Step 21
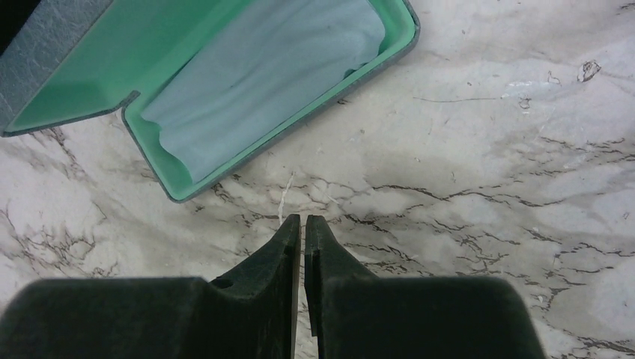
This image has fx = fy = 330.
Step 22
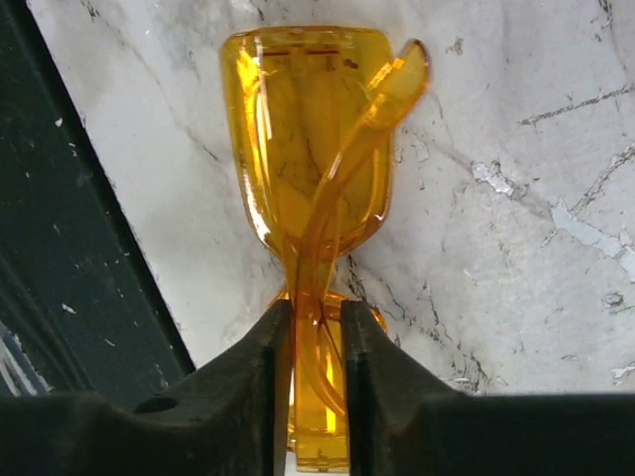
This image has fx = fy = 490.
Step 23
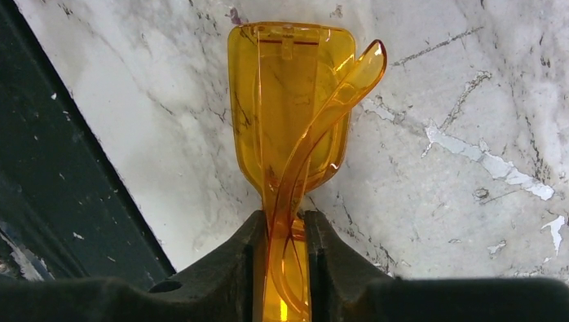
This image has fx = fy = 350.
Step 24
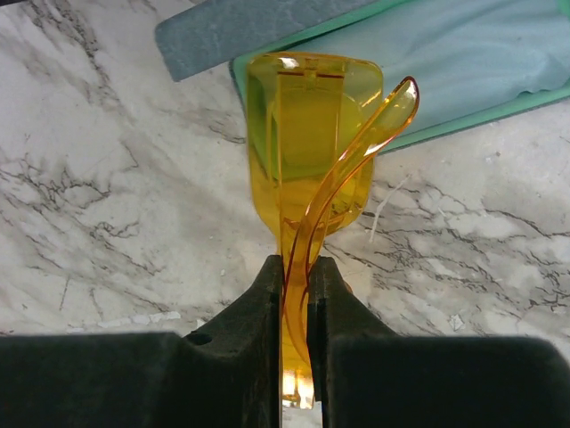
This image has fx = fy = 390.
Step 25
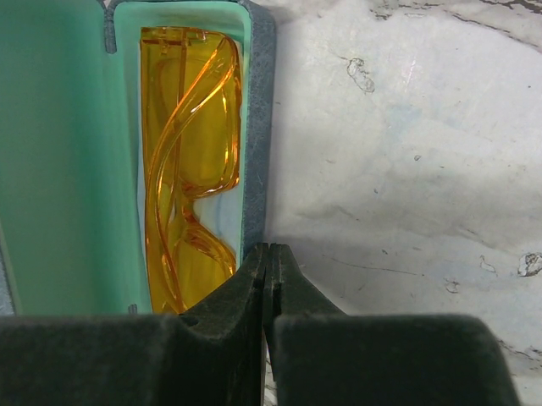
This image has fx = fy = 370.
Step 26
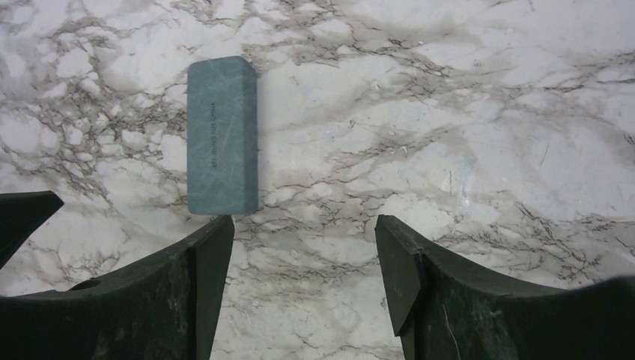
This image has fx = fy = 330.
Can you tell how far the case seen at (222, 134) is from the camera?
326 mm
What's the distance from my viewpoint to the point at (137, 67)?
399 mm
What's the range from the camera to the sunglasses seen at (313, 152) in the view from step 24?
120 mm
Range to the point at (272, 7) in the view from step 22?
128 mm
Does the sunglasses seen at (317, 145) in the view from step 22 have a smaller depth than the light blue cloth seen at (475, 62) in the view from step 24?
Yes
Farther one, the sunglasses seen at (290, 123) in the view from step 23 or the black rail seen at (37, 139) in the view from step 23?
The black rail
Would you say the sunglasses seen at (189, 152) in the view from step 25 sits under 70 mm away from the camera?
No
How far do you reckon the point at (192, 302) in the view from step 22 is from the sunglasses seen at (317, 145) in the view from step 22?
72 mm
